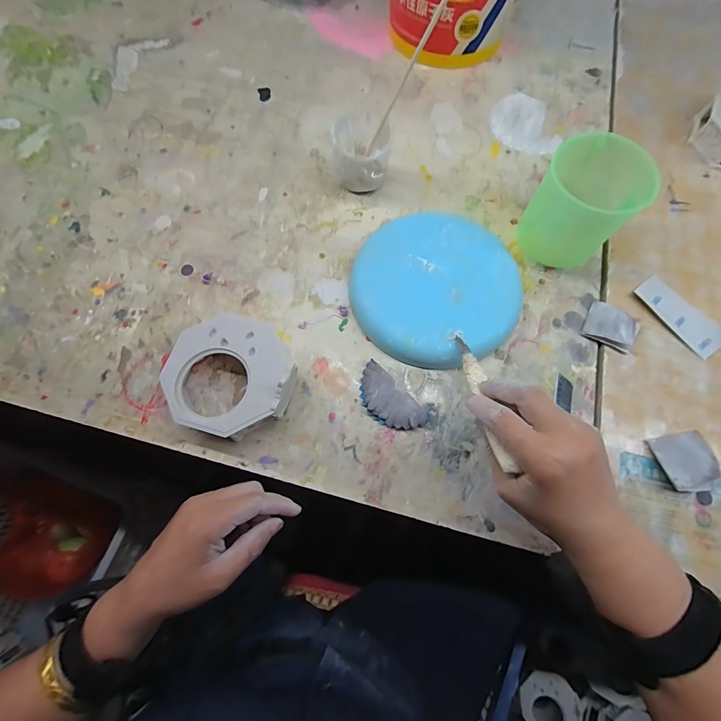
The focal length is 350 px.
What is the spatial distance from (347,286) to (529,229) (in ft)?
0.704

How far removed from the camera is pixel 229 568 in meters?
0.262

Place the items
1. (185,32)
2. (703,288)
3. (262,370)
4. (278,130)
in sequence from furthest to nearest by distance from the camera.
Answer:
(185,32), (278,130), (703,288), (262,370)

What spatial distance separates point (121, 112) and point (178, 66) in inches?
4.56

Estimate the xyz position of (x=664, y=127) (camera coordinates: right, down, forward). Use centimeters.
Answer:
(40.9, -31.3, 47.3)

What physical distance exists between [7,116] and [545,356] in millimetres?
780

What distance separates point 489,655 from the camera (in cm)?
42.9

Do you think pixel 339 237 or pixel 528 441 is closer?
pixel 528 441

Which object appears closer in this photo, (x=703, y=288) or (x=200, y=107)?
(x=703, y=288)

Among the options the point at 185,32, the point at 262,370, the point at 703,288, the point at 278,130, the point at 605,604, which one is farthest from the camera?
the point at 185,32

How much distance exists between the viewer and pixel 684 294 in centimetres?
39.7

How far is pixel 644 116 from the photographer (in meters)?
0.480

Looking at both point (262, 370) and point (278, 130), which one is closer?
point (262, 370)

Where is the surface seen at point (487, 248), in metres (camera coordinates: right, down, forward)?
(0.142, -0.125, 0.393)

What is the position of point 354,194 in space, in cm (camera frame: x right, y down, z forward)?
(-0.8, -21.1, 44.5)

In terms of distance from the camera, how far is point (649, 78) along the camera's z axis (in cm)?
51.3

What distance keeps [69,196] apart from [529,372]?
59.6 centimetres

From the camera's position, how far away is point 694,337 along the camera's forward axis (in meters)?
0.377

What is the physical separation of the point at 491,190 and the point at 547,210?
10.5 centimetres

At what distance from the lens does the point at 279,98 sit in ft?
1.660

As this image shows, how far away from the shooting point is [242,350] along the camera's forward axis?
0.340m

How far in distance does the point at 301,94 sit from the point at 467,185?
28.0cm

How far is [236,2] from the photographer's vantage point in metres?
0.578
